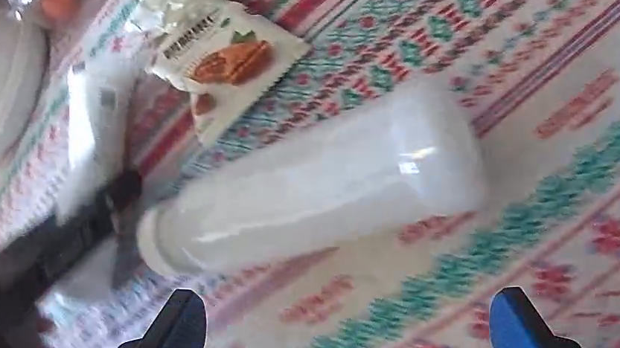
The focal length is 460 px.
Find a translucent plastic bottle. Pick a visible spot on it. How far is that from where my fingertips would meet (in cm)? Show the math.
Where the fingertips would meet: at (353, 301), depth ≈ 12.9 cm
Translucent plastic bottle: at (317, 181), depth ≈ 16.5 cm
Ahead = object depth - fingertip depth = 16.5 - 12.9 = 3.6 cm
Right of the fingertips ≈ -1.3 cm
Down from the fingertips ≈ -3.5 cm
Total distance = sqrt(ahead^2 + right^2 + down^2) = sqrt(3.6^2 + (-1.3)^2 + (-3.5)^2) = 5.2 cm
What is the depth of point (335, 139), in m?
0.159
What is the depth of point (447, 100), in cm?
15.0
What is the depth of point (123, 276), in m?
0.270
